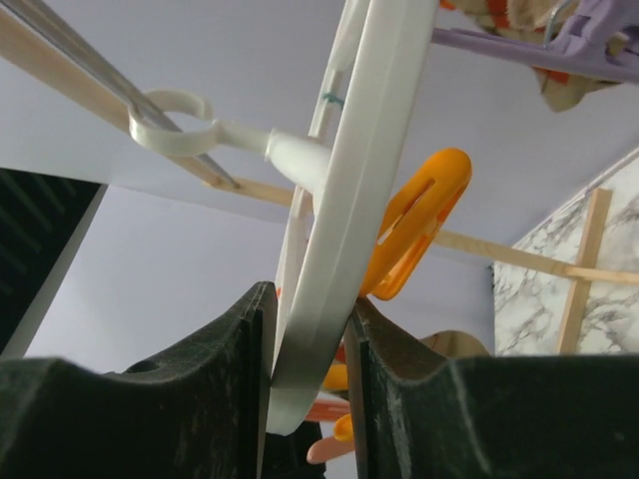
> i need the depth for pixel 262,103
Around 0.598 meters.
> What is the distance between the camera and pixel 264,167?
Somewhere near 0.739 meters.
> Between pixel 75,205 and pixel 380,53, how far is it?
Just about 3.038 meters.
